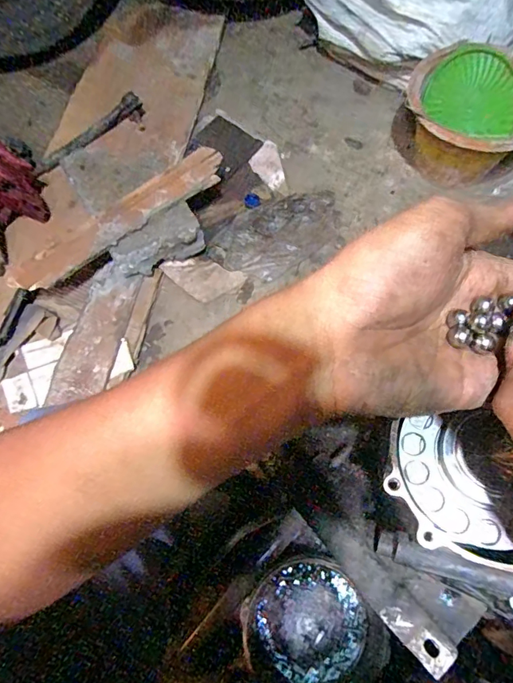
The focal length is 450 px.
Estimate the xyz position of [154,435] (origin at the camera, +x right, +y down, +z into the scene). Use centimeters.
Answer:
(-4.2, 3.9, 18.6)

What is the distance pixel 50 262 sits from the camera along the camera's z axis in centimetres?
77.4

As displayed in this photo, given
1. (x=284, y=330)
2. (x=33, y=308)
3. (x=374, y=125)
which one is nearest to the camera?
(x=284, y=330)

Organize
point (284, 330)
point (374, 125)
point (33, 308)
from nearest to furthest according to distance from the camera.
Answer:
point (284, 330) < point (33, 308) < point (374, 125)

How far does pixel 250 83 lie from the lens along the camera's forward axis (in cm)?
105.4

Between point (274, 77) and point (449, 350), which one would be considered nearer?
point (449, 350)

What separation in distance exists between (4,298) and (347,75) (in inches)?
34.13

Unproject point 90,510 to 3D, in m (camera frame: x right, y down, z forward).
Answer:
(-0.070, 0.072, 0.188)

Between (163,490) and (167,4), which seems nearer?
(163,490)

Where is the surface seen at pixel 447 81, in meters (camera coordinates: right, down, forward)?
(0.353, -0.478, 0.860)

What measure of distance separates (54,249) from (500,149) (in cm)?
77.6

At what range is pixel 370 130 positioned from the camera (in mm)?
1005

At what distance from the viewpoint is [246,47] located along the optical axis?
1078 mm

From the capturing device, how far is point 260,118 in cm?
102.3

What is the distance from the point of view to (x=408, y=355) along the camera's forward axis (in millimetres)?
188

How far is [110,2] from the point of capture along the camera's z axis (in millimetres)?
1079

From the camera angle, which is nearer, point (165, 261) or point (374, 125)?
point (165, 261)

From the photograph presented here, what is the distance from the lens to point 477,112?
0.877 m

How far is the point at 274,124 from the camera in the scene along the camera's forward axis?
101.7cm

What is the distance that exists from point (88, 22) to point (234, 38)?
12.91 inches

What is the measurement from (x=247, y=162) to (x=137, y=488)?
2.918 feet

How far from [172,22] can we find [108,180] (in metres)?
0.509

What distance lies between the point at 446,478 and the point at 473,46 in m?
0.888
